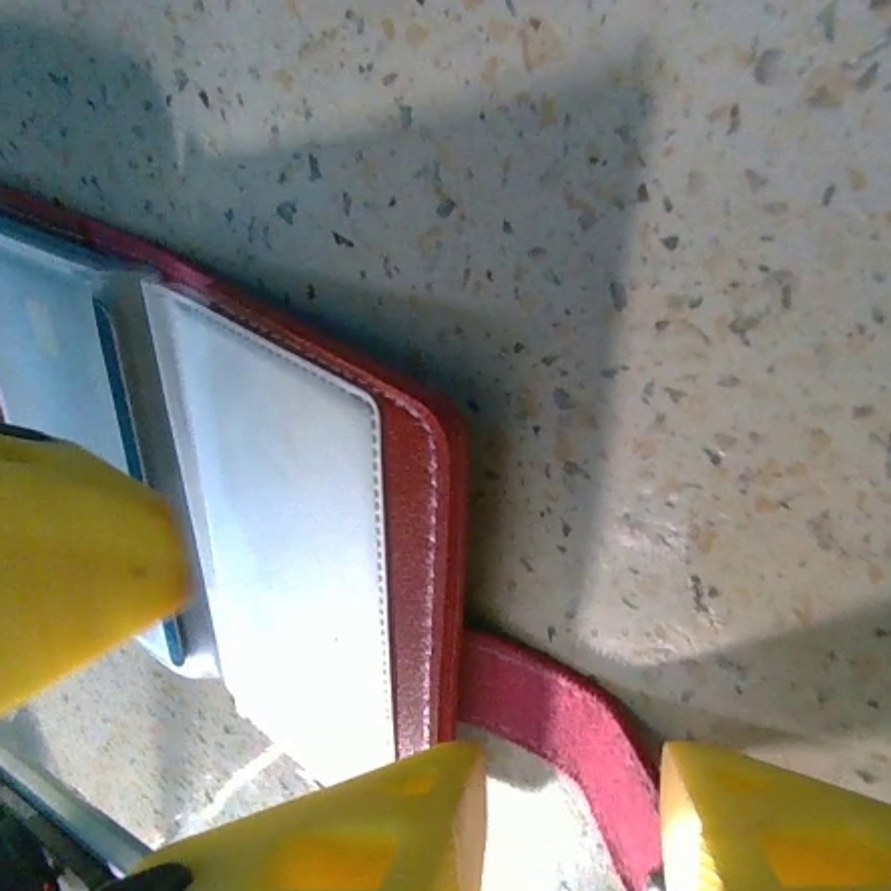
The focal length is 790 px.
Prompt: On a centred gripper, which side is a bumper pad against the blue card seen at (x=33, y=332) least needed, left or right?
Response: right

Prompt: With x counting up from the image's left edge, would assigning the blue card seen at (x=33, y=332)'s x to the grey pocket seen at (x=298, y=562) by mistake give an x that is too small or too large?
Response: too small

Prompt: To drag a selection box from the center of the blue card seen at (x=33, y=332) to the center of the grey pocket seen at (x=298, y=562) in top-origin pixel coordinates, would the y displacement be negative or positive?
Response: positive

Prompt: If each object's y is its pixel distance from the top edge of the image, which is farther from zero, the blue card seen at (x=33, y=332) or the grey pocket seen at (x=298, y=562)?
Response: the grey pocket

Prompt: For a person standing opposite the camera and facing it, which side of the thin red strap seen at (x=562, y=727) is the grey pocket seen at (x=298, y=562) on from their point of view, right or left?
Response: right

